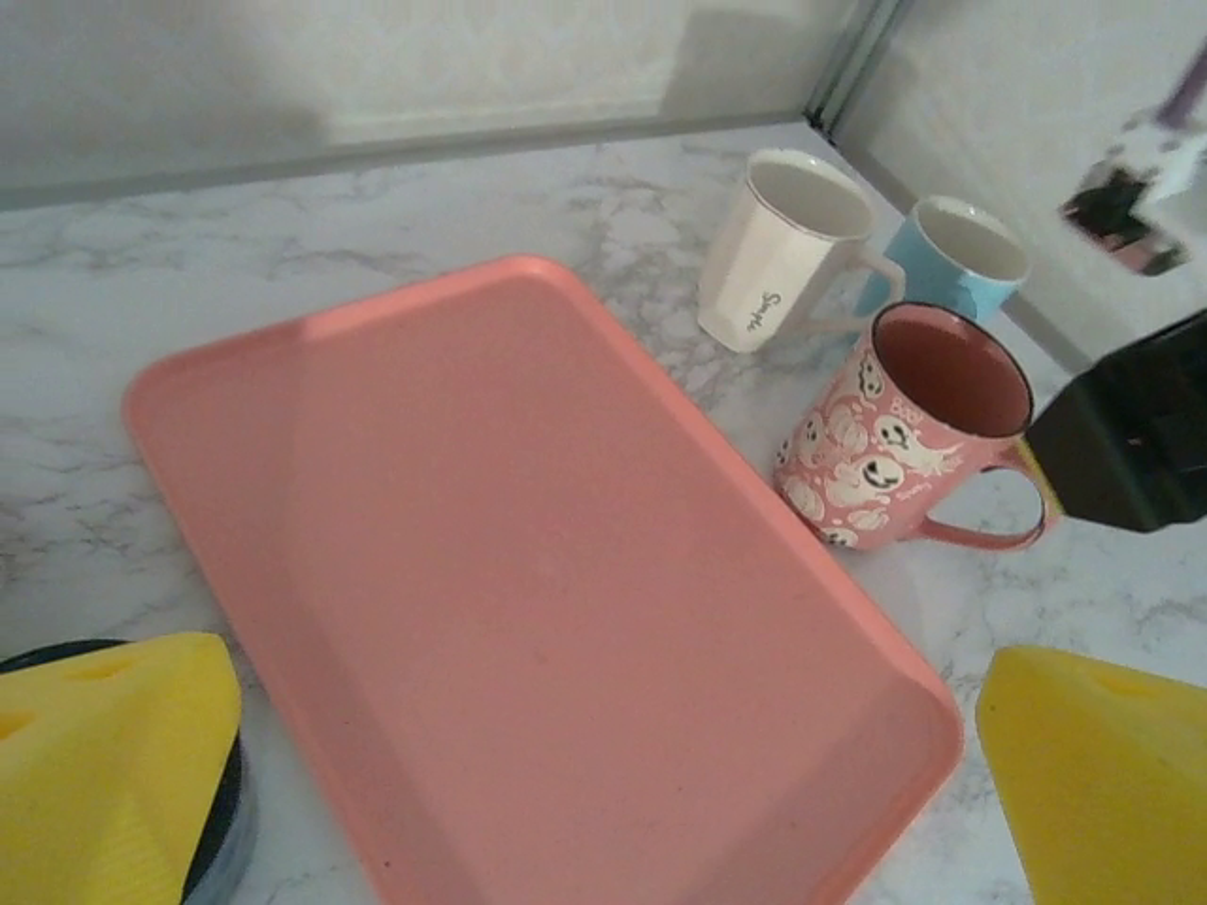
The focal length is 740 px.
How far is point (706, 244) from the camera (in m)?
0.56
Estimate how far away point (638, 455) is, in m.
0.42
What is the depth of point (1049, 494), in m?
0.29
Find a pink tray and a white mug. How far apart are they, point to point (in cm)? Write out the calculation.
Pink tray: pixel (510, 566), depth ≈ 36.0 cm
White mug: pixel (781, 246), depth ≈ 41.4 cm
Offset across the image ≈ 22.5 cm
Depth offset = 41.4 - 36.0 = 5.4 cm
Total distance = √(offset across the image² + depth offset²) = √(22.5² + 5.4²) = 23.1 cm
